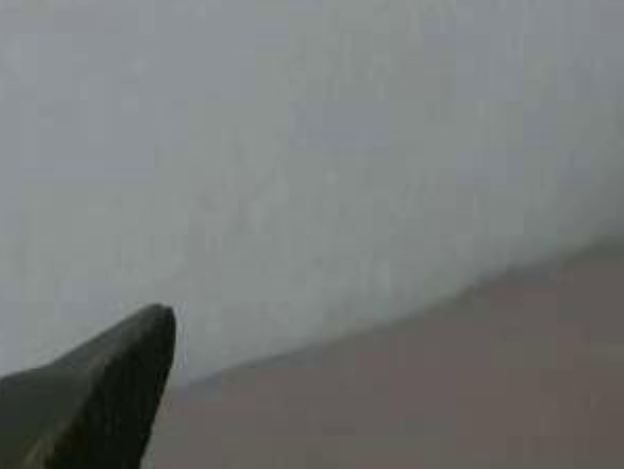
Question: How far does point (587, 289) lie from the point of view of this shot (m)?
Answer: 0.453 m

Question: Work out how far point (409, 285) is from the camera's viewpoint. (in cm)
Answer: 45.9 cm

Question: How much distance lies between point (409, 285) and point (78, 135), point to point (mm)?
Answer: 218 mm

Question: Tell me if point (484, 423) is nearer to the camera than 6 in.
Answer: no

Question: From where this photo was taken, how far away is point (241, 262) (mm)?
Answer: 406 mm

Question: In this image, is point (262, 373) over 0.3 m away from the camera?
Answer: yes

